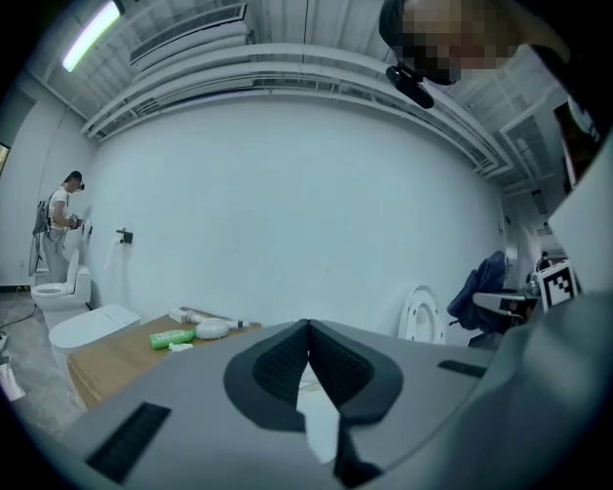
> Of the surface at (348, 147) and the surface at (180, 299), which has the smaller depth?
The surface at (180, 299).
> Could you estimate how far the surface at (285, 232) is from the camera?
913 millimetres.
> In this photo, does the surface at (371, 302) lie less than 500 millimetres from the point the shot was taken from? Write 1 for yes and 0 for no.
0
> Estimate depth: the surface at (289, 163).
968 millimetres.
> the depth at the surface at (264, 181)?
940 millimetres.
